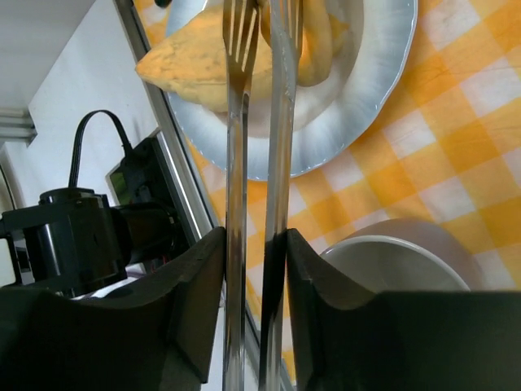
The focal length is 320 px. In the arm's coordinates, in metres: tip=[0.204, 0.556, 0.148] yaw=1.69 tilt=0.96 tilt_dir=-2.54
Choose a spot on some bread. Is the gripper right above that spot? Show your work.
Bread: at (191, 69)
Where the gripper would land: (255, 234)
Gap right in the image ~ -0.093 m
Gap up in the image ~ 0.105 m
Image right, in the arm's axes = (cos(yaw), sin(yaw)) = (cos(1.69), sin(1.69)) = (-0.119, 0.993)
Image up, in the arm's axes = (-sin(yaw), cos(yaw)) = (-0.993, -0.119)
Move = gap right * image right + gap up * image up = -0.093 * (-0.119, 0.993) + 0.105 * (-0.993, -0.119) = (-0.093, -0.105) m
Target = tip + move = (0.204, 0.556) + (-0.093, -0.105) = (0.111, 0.451) m
Length of the move = sqrt((-0.093)**2 + (-0.105)**2) = 0.140 m
Lined up (within 0.02 m)? 0.140 >= 0.02, so no
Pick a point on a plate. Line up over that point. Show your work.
Plate: at (358, 90)
Where the gripper would land: (255, 234)
Gap right in the image ~ 0.021 m
Gap up in the image ~ 0.081 m
Image right, in the arm's axes = (cos(yaw), sin(yaw)) = (cos(1.69), sin(1.69)) = (-0.119, 0.993)
Image up, in the arm's axes = (-sin(yaw), cos(yaw)) = (-0.993, -0.119)
Move = gap right * image right + gap up * image up = 0.021 * (-0.119, 0.993) + 0.081 * (-0.993, -0.119) = (-0.083, 0.011) m
Target = tip + move = (0.204, 0.556) + (-0.083, 0.011) = (0.121, 0.567) m
Length of the move = sqrt((-0.083)**2 + 0.011**2) = 0.084 m
Lined up to begin with (within 0.02 m)? 0.084 >= 0.02, so no
